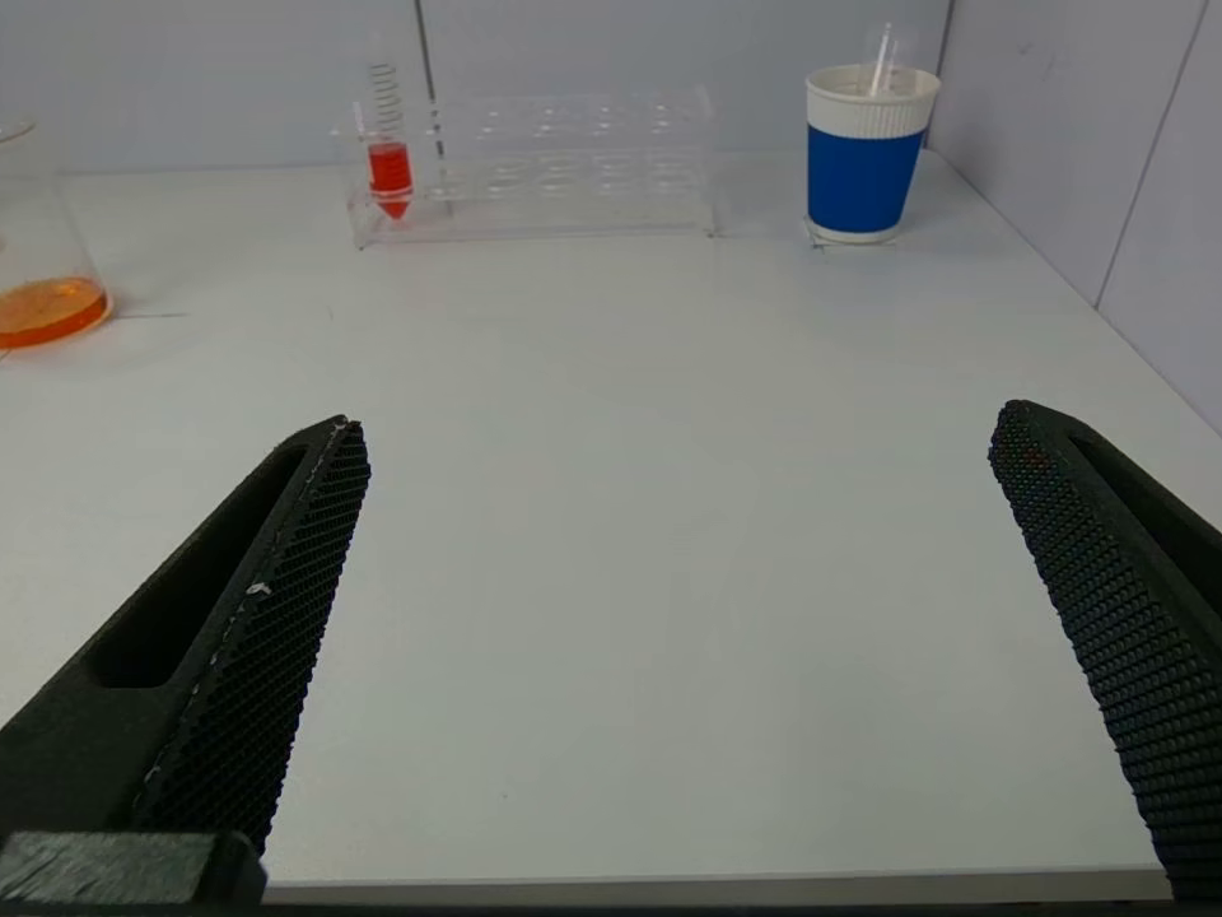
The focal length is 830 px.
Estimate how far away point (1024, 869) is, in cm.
21.0
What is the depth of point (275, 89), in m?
0.65
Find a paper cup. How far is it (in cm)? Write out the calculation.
Position in the image: (867, 129)
Edges: (808, 153), (917, 153)
Apparent span = 917 - 808 = 109 px
Real span: about 6.2 cm
Distance = focal length * real span / apparent span = 830 * 6.2 / 109 = 47.2 cm
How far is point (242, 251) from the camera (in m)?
0.55
